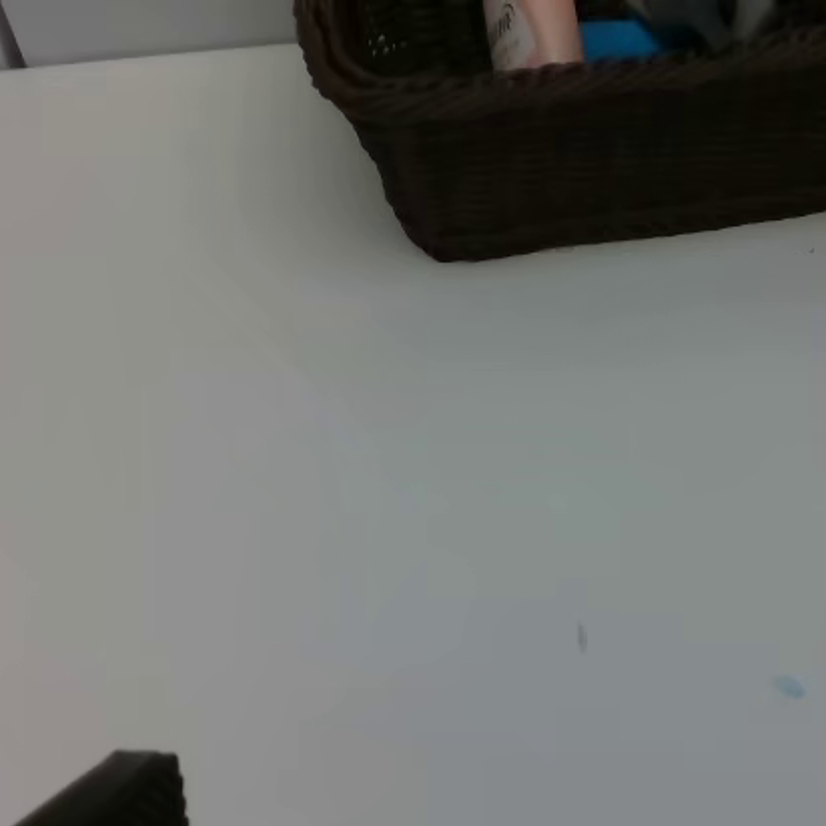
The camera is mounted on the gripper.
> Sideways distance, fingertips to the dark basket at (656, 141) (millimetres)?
Right 36 mm.
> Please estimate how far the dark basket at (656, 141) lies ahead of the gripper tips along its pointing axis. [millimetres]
414 mm.
